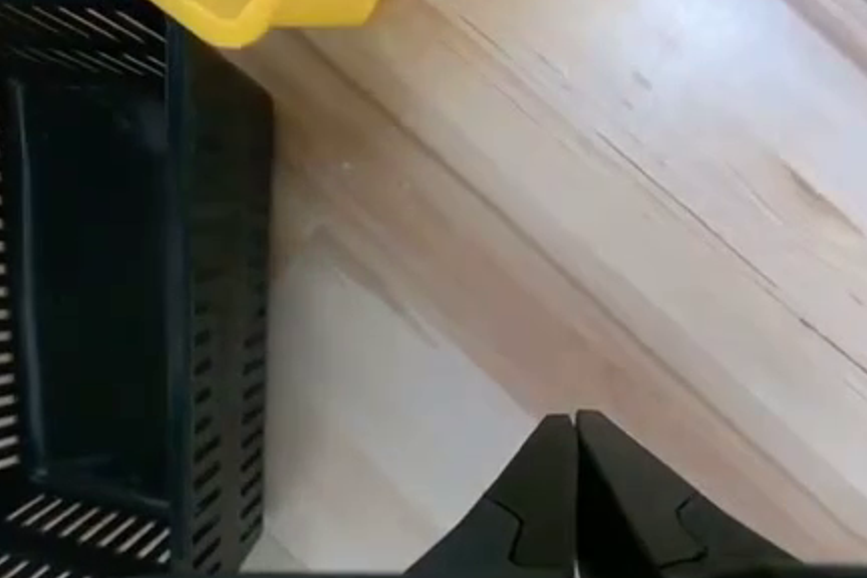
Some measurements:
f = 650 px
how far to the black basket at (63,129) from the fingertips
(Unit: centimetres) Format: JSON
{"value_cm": 18}

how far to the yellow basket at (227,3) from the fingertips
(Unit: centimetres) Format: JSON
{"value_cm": 10}

